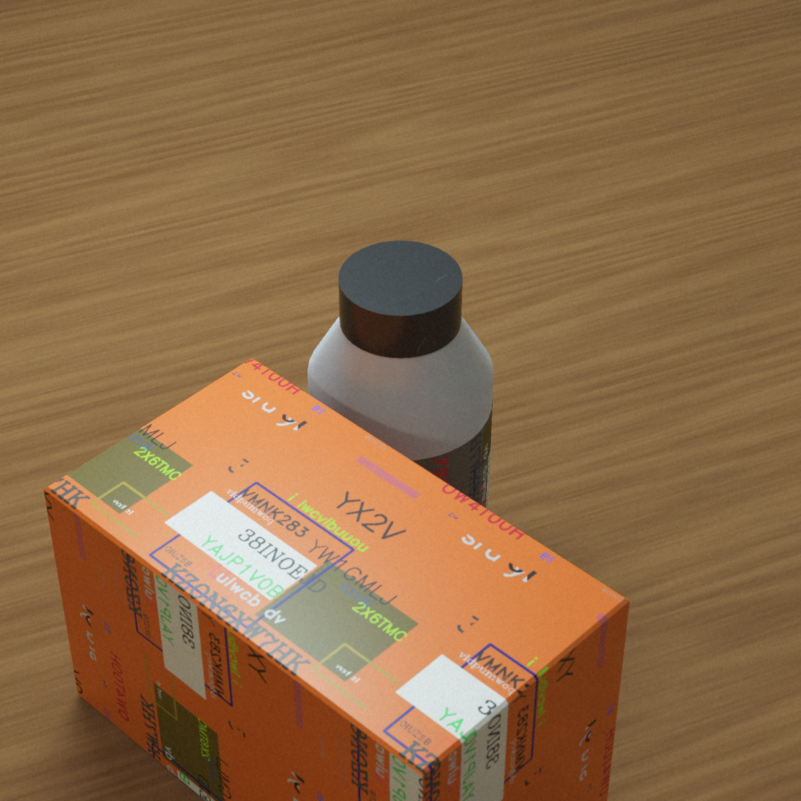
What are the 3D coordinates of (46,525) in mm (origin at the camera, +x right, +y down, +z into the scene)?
(-99, 35, 533)

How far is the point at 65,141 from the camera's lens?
0.68 metres

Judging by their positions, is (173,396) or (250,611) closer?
(250,611)

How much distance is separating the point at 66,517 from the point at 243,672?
6.0 cm

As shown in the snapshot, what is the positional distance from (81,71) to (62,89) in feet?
0.04

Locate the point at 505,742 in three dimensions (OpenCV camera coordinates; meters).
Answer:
(0.022, 0.071, 0.399)

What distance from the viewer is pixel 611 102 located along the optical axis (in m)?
0.70

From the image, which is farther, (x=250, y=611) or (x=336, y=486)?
(x=336, y=486)

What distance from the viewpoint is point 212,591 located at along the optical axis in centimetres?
41.4

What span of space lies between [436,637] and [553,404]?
17.9cm

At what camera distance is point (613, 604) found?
411 mm

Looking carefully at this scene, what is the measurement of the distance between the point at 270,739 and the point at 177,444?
75 millimetres

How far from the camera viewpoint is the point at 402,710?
389mm

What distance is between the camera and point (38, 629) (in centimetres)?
50.4

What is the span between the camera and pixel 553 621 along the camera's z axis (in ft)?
1.34

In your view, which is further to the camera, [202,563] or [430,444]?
[430,444]

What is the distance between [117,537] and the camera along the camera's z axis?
42.6cm
